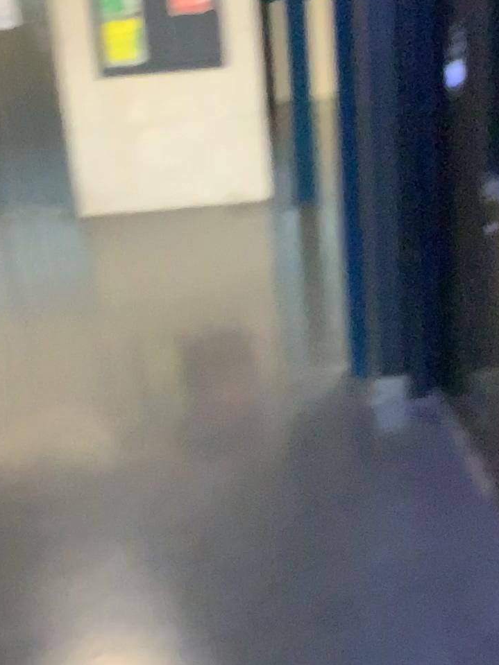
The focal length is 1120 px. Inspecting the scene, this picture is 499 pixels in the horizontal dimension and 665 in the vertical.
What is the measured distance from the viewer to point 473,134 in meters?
2.78

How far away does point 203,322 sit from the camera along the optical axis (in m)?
4.91

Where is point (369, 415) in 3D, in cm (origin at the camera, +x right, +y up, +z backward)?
(40, -28, -371)

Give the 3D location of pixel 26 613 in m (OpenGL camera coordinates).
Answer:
(-0.54, -0.68, -2.67)

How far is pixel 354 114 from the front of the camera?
11.2 feet

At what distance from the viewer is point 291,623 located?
8.30 feet

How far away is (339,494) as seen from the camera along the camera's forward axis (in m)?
3.17

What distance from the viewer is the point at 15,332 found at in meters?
4.98

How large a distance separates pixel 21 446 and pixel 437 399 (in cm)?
139

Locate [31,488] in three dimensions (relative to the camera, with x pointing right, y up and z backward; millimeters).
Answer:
(-657, -471, -3365)

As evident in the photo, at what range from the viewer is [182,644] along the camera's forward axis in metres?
2.48

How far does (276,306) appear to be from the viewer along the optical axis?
4.99m

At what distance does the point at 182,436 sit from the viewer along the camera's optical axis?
3.67 m
